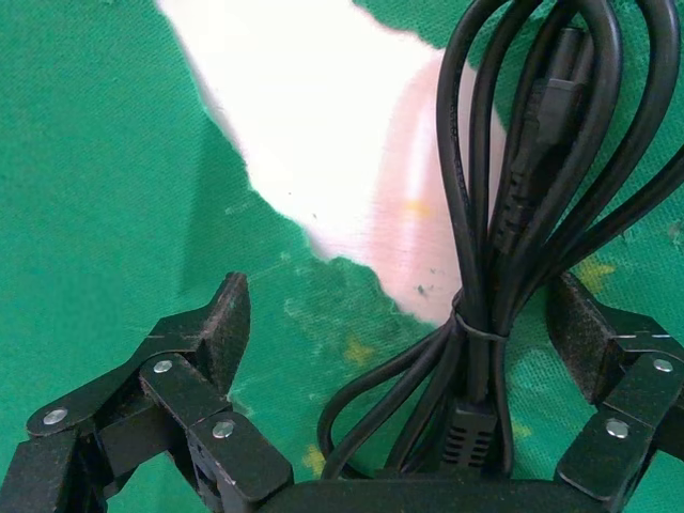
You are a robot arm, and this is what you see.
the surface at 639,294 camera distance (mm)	147
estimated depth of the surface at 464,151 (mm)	140
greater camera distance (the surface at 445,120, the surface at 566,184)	surface at 445,120
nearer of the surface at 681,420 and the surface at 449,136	surface at 681,420
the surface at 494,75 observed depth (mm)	120
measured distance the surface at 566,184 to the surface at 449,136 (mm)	35
